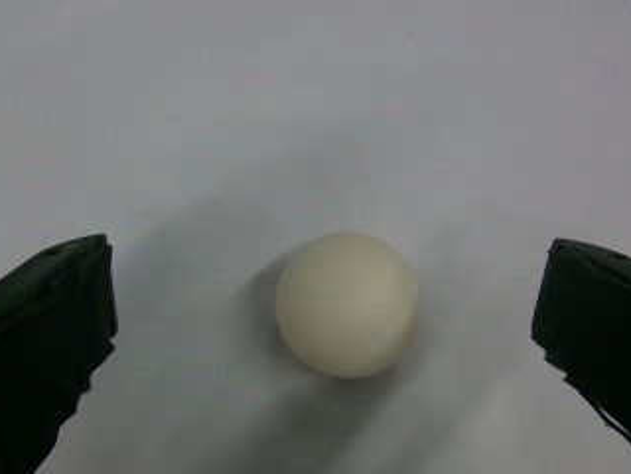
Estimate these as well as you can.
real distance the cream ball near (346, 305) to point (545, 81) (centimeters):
15.0
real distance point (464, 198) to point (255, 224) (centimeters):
7.9
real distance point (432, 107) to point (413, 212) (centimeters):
5.0
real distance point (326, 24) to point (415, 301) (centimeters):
13.9
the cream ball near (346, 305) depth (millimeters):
107
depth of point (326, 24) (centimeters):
19.4
